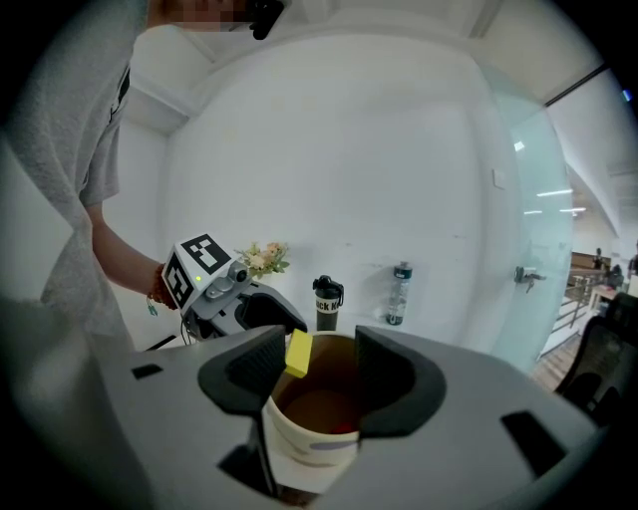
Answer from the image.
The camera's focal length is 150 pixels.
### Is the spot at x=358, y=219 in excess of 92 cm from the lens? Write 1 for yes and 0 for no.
0

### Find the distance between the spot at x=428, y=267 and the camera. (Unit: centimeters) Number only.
55.5

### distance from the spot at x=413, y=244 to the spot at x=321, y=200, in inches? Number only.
16.7

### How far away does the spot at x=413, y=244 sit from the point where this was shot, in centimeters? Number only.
56.0

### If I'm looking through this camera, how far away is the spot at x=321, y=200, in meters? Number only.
0.615

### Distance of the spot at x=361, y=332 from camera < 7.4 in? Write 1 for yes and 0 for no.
1

